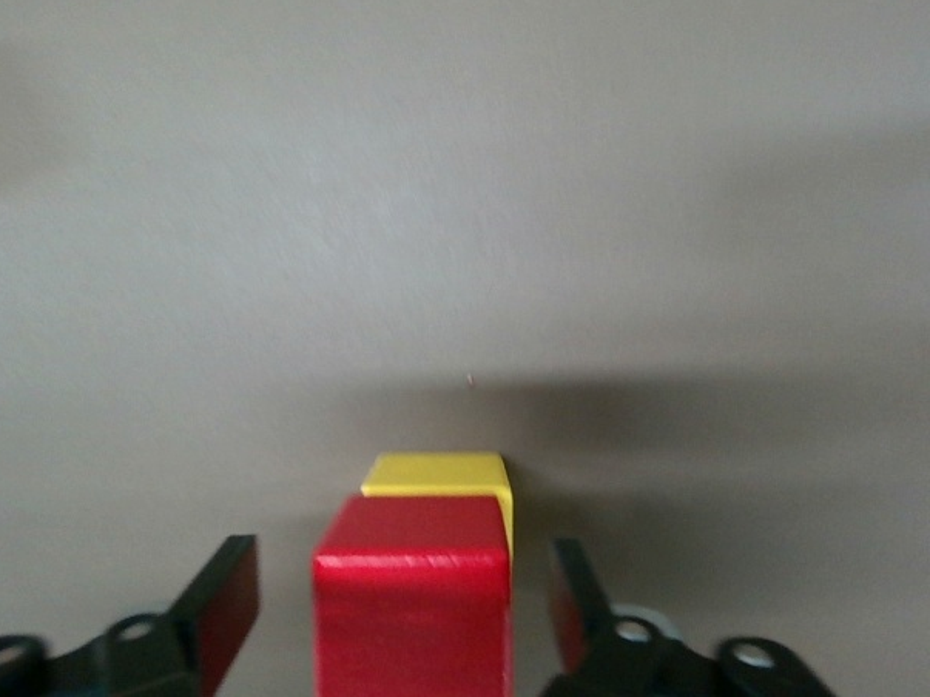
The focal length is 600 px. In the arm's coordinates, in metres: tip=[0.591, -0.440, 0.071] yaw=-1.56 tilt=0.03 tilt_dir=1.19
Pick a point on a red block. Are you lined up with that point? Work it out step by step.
Red block: at (411, 569)
Spot straight below the gripper: (403, 559)
Error right in the image: about 0.003 m
Error up in the image: about 0.004 m
Image right, in the arm's axes = (cos(yaw), sin(yaw)) = (cos(-1.56), sin(-1.56)) = (0.011, -1.000)
Image up, in the arm's axes = (-sin(yaw), cos(yaw)) = (1.000, 0.011)
Move = error right * image right + error up * image up = 0.003 * (0.011, -1.000) + 0.004 * (1.000, 0.011) = (0.004, -0.003) m
Goal = tip + move = (0.591, -0.440) + (0.004, -0.003) = (0.595, -0.443) m
Distance to move = sqrt(0.004^2 + (-0.003)^2) = 0.005 m
Lined up (within 0.02 m)? 0.005 < 0.02, so yes
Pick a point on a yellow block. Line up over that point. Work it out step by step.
Yellow block: at (400, 474)
Spot straight below the gripper: (403, 559)
Error right in the image: about -0.006 m
Error up in the image: about 0.007 m
Image right, in the arm's axes = (cos(yaw), sin(yaw)) = (cos(-1.56), sin(-1.56)) = (0.011, -1.000)
Image up, in the arm's axes = (-sin(yaw), cos(yaw)) = (1.000, 0.011)
Move = error right * image right + error up * image up = -0.006 * (0.011, -1.000) + 0.007 * (1.000, 0.011) = (0.007, 0.006) m
Goal = tip + move = (0.591, -0.440) + (0.007, 0.006) = (0.598, -0.434) m
Distance to move = sqrt(0.007^2 + 0.006^2) = 0.009 m
Lined up before the move (within 0.02 m)? 0.009 < 0.02, so yes
